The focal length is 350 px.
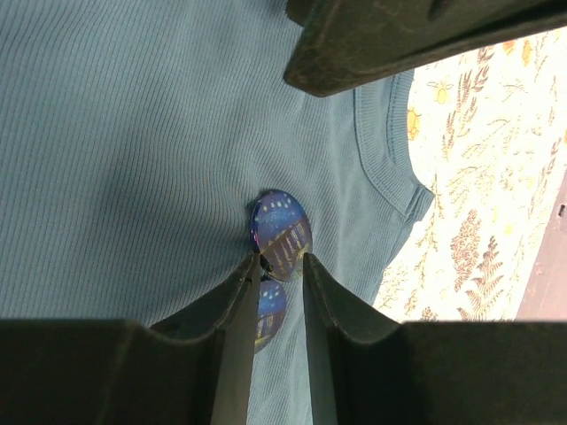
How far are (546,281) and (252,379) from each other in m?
0.414

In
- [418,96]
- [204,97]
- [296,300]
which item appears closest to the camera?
[204,97]

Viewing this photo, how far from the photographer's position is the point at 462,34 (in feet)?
0.253

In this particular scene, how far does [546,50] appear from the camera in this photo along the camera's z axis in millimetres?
325

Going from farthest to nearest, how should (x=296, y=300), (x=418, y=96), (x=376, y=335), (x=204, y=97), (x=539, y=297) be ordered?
(x=539, y=297) > (x=418, y=96) > (x=296, y=300) > (x=204, y=97) > (x=376, y=335)

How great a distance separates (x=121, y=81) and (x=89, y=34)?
0.054 ft

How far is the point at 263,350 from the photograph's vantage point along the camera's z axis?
0.189m

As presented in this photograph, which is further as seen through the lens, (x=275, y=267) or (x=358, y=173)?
(x=358, y=173)

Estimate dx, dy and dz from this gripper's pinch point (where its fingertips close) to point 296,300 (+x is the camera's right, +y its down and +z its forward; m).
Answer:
(0.008, 0.028, 0.046)

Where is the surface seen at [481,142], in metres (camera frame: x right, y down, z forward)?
(0.164, -0.061, 0.287)

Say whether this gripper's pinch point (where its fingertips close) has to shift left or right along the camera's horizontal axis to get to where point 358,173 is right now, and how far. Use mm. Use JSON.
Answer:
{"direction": "right", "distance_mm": 45}

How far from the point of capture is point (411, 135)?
0.230 meters

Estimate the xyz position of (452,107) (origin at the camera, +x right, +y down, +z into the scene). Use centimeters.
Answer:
(12.3, -7.9, 25.1)

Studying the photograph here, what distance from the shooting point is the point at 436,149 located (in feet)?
0.819

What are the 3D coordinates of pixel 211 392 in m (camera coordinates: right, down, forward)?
(-0.012, 0.030, 0.059)

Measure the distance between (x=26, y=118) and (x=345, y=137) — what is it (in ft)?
0.470

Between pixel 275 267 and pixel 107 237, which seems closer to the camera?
pixel 107 237

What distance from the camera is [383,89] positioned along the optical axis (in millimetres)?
204

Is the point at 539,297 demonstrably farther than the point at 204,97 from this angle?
Yes

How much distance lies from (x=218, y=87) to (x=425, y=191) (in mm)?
171

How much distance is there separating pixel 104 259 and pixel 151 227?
0.021 m

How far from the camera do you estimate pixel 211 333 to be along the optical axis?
0.067m

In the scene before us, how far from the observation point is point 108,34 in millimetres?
115

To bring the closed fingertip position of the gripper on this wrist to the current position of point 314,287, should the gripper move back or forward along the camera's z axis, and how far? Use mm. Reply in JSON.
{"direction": "back", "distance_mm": 46}

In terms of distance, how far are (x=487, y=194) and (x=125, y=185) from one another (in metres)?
0.304

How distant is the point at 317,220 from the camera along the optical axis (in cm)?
19.2

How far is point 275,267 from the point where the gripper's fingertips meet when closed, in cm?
1.3
